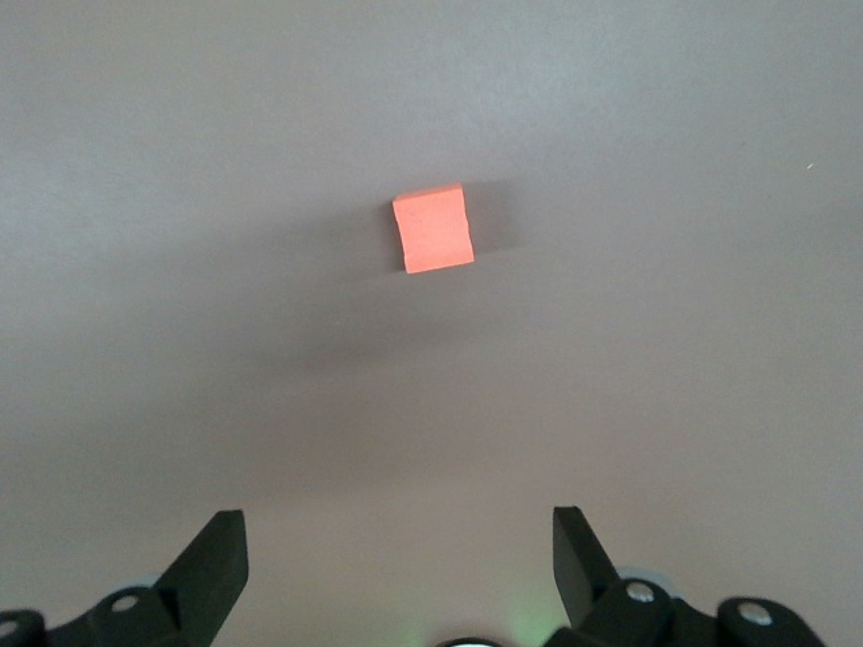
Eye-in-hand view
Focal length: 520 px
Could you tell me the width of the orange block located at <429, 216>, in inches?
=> About 2.3 in, judging by the image.
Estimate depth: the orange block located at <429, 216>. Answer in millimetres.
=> I'd say 445 mm.
